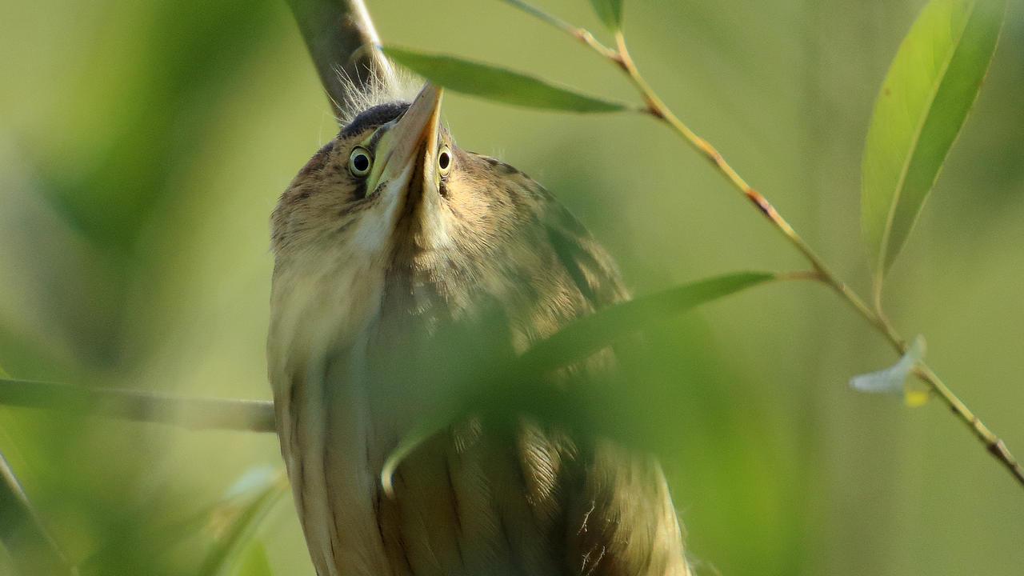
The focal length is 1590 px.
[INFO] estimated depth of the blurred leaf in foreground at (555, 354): 404 mm
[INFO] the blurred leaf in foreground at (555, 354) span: 110 mm
